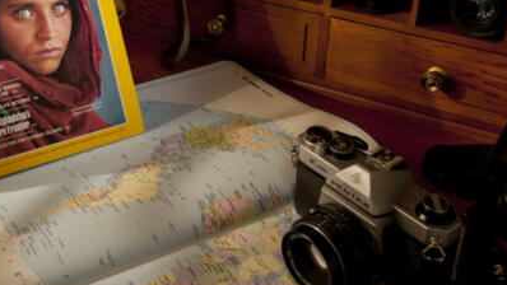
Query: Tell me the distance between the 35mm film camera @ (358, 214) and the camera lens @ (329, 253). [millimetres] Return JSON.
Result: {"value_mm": 42}
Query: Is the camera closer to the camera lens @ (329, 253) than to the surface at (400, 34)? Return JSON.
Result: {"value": true}
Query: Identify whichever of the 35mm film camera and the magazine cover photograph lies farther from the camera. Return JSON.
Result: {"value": "magazine cover photograph"}
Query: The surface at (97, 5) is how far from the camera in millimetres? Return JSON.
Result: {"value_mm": 835}
